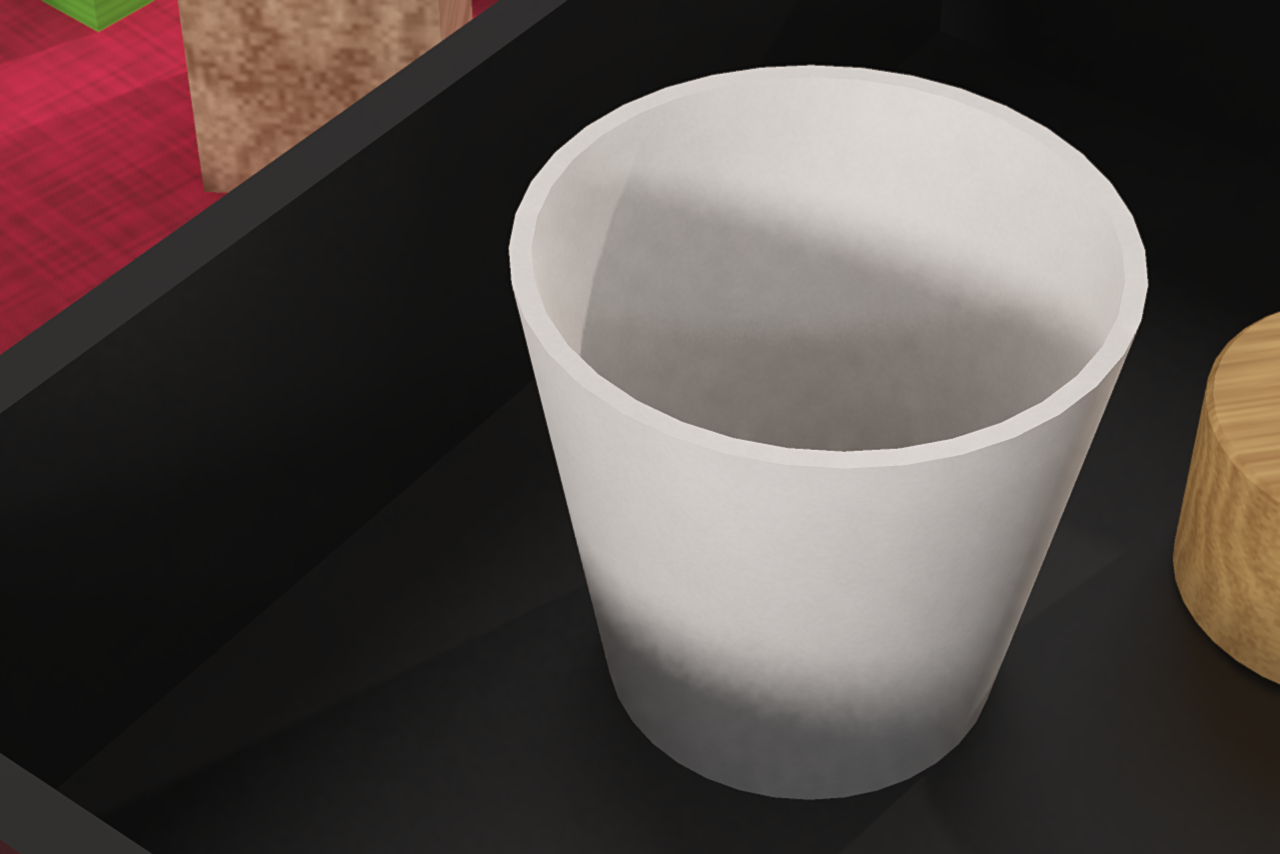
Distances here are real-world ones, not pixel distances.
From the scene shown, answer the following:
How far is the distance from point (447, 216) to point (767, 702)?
96 mm

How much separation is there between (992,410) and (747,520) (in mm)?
75

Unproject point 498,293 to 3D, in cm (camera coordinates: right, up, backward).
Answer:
(-2.3, 2.2, -43.0)

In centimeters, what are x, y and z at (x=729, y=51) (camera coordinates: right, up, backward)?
(1.6, 6.7, -46.0)

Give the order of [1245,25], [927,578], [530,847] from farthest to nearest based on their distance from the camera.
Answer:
[1245,25], [530,847], [927,578]

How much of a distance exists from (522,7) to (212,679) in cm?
11.5

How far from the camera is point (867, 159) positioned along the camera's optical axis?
387mm

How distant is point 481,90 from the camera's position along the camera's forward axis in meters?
0.400

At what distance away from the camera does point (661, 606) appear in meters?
0.357

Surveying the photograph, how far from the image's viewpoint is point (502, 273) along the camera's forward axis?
0.428m

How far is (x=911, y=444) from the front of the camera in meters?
0.409

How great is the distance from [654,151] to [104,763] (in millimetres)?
122

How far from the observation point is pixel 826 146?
0.387 m

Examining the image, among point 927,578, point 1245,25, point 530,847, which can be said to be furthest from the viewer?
point 1245,25

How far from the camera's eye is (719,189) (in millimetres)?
388

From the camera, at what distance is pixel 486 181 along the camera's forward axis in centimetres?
41.2

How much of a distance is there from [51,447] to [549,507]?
102 mm

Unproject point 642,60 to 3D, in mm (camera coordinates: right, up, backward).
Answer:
(0, 62, -437)

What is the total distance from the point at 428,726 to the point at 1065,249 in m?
0.119

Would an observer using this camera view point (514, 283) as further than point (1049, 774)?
No

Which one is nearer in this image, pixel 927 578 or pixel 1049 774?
pixel 927 578

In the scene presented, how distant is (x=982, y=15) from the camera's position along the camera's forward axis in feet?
1.711

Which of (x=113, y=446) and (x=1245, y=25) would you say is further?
(x=1245, y=25)
